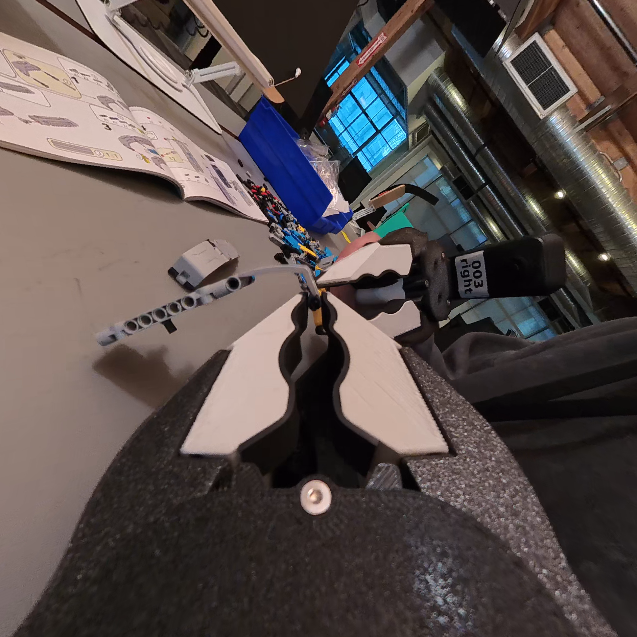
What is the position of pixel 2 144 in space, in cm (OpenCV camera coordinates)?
(-19.8, -10.8, 17.3)

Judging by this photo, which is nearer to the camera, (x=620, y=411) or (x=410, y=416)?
(x=410, y=416)

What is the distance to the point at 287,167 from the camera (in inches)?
24.33

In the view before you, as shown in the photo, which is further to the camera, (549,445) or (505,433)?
(505,433)

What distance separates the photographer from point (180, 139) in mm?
354

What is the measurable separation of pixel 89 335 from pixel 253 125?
65.7 centimetres

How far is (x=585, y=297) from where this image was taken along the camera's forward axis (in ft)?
14.556

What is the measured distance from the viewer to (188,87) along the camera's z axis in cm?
53.7

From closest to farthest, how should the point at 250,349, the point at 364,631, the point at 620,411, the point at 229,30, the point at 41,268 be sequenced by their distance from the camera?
the point at 364,631 → the point at 250,349 → the point at 41,268 → the point at 620,411 → the point at 229,30

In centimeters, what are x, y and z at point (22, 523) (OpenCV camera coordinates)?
(-10.7, 7.4, 9.8)

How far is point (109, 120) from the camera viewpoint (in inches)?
9.74

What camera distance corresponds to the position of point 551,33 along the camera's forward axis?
311.4 cm

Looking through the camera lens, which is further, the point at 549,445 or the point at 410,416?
the point at 549,445

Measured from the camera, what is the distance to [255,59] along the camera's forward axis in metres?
0.449

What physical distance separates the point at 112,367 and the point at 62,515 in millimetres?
68

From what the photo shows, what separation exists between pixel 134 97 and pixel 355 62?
480.2cm

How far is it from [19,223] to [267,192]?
0.462 metres

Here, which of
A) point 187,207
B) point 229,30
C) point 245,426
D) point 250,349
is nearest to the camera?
point 245,426

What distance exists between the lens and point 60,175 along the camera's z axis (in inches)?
7.72

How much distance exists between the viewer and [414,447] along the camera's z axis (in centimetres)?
6.4

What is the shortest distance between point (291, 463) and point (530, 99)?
399.1 cm

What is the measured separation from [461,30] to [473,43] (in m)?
0.051

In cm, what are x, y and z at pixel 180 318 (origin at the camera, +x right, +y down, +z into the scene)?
(-10.5, 0.1, 20.7)
